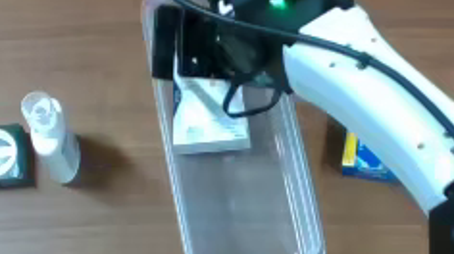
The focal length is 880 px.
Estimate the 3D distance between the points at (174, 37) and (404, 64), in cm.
29.3
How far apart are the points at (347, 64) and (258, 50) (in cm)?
7.8
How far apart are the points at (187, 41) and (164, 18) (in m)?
0.035
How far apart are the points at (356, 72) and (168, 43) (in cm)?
27.4
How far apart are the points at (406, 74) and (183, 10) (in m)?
0.284
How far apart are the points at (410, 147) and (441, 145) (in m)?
0.019
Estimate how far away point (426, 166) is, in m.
0.524
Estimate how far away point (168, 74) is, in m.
0.813
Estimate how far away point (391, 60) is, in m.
0.577
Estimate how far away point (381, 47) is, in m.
0.586
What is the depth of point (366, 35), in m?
0.595
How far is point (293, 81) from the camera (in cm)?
63.6
